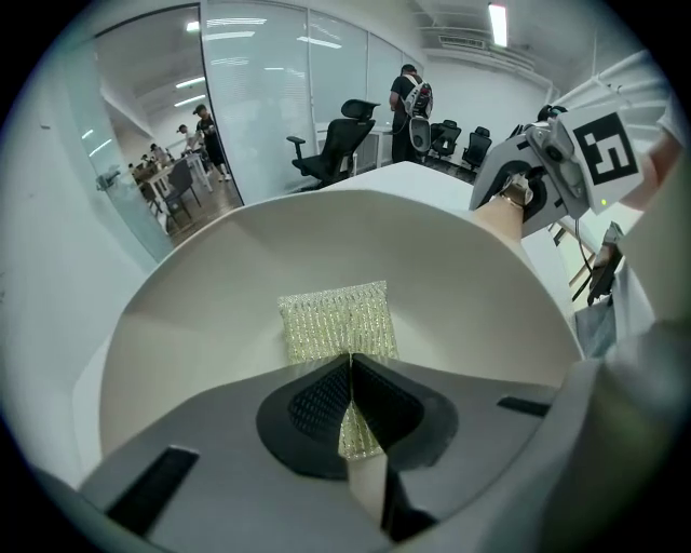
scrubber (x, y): (336, 325)
